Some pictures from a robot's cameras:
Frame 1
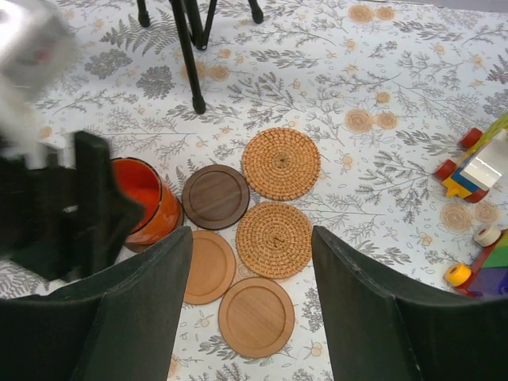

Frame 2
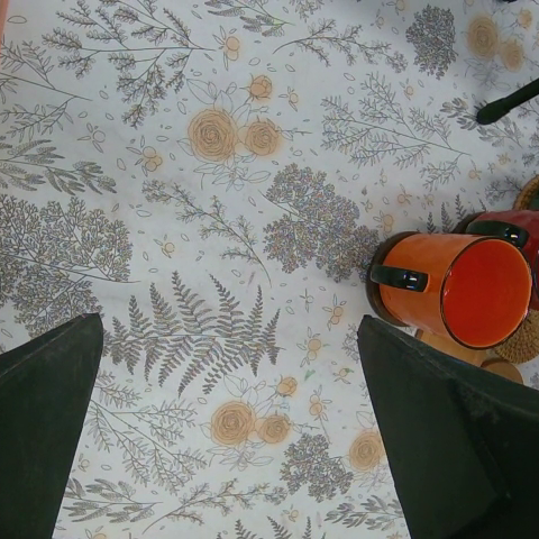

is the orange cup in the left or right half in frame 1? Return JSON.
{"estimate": "left"}
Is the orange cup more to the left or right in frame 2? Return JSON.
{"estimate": "right"}
